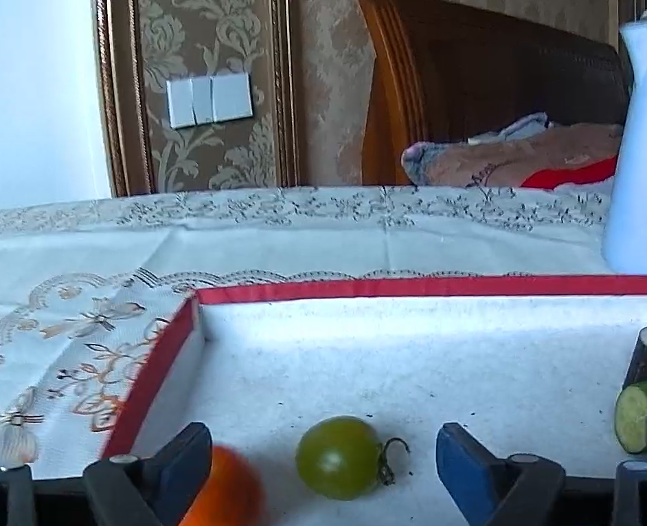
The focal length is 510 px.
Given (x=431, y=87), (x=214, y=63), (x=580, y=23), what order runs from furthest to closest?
1. (x=580, y=23)
2. (x=431, y=87)
3. (x=214, y=63)

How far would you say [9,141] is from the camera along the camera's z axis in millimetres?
799

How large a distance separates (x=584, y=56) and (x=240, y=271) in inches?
83.24

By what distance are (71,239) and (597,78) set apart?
2251 mm

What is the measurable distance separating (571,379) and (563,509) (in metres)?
0.20

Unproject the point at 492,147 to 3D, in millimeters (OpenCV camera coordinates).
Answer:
(416, -291, 1205)

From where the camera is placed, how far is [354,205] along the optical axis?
0.57 meters

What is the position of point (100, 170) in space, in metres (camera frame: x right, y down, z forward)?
(-0.407, -0.175, 0.874)

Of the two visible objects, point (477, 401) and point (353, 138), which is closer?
point (477, 401)

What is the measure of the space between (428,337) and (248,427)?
0.402 ft

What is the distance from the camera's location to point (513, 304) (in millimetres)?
305

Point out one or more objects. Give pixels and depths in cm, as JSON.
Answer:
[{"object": "red-rimmed tray", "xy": [427, 287], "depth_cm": 30.6}, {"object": "orange fruit", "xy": [221, 502], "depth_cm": 16.2}, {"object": "green tomato", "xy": [339, 457], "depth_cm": 18.4}]

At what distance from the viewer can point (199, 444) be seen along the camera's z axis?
125 mm

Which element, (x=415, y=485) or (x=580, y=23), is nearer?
(x=415, y=485)

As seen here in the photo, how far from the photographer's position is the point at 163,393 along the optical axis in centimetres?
24.0

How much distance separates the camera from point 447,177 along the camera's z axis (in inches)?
43.40

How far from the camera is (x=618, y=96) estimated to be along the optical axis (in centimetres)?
216.2

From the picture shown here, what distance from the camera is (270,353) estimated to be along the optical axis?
0.975 feet
